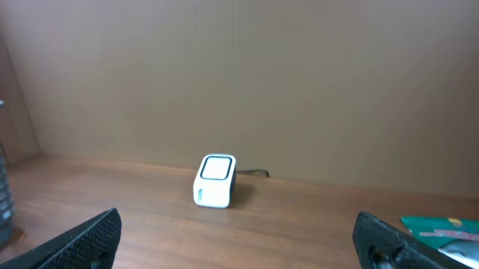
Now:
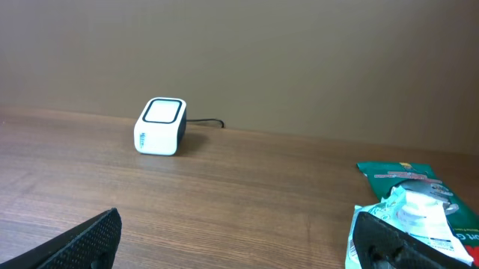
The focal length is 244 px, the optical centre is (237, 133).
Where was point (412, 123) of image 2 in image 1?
[461, 174]
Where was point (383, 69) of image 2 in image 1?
[422, 123]
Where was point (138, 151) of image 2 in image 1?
[197, 204]
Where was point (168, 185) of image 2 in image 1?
[224, 239]
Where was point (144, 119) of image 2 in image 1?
[201, 176]
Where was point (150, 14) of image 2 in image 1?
[205, 85]
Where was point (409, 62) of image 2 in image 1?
[448, 116]
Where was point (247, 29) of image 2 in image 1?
[287, 93]
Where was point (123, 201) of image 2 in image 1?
[189, 253]
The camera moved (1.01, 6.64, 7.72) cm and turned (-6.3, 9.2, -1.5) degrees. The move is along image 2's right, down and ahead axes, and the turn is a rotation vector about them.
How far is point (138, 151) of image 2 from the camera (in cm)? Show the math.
Same point in image 1: (197, 204)
Lens distortion: small
Without the rotation = (197, 204) rotated by (6.3, -9.2, 1.5) degrees = (155, 176)
Shift in y = 176 - 151 = 25 px
Pixels from centre = 176 - 133 = 43 px
Depth = (focal length * move down - pixels from centre * move ahead) / shift = (244 * 6.64 - 43 * 7.72) / 25 = (1620.16 - 331.96) / 25 = 1288.2 / 25 = 51.5 cm
